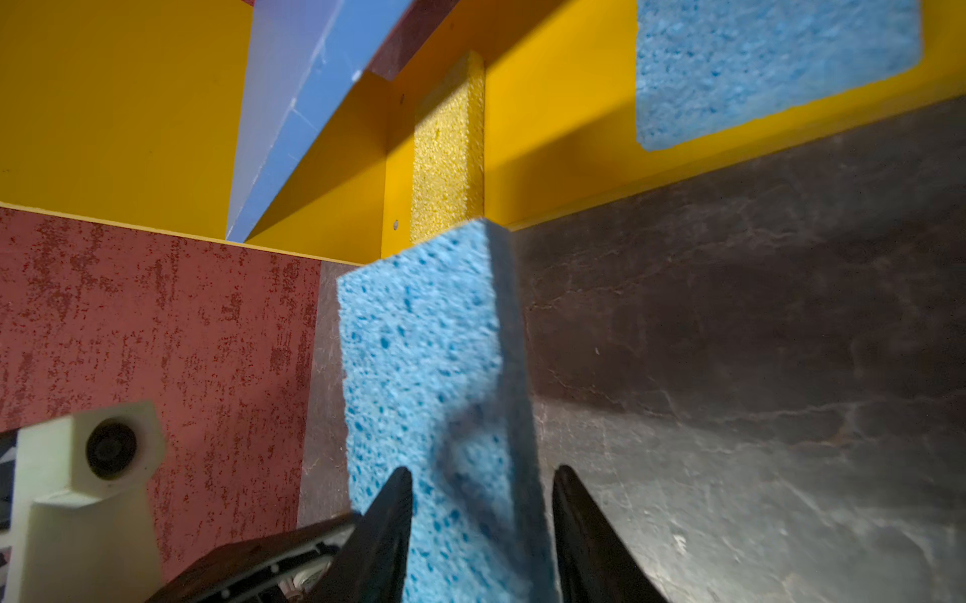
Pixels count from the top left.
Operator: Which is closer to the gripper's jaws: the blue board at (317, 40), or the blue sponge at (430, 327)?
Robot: The blue sponge.
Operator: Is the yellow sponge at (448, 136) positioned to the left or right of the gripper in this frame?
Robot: Left.
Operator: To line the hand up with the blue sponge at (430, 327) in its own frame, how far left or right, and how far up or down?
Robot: Left by 15 millimetres; up by 32 millimetres.
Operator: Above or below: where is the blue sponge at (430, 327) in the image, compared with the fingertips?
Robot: Above.
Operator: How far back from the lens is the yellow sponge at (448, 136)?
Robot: Roughly 251 millimetres.
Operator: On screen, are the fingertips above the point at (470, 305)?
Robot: No.
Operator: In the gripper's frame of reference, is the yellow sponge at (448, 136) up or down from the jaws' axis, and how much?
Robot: Up by 74 millimetres.
